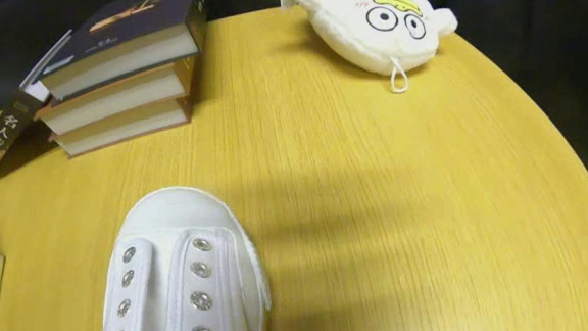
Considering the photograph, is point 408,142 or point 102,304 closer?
point 102,304

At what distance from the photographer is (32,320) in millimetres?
212

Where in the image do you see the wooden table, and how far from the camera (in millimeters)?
[446,267], 202 millimeters

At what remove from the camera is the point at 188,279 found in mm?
128

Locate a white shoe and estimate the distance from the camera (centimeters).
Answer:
(181, 308), 11.5 centimeters

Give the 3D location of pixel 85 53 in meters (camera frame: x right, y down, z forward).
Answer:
(-0.190, -0.138, 0.265)

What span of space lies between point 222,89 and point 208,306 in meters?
0.308

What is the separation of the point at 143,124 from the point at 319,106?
0.181m

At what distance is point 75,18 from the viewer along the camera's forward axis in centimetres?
53.1

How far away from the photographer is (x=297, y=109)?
0.329m

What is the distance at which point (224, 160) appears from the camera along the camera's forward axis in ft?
0.971

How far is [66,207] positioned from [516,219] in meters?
0.420

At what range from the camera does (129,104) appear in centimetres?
30.5

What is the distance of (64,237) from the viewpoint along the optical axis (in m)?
0.269

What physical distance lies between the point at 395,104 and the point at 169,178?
0.228 m

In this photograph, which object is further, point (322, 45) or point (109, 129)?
point (322, 45)

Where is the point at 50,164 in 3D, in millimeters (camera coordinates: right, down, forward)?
(-305, -19, 349)

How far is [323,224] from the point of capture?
23.8cm
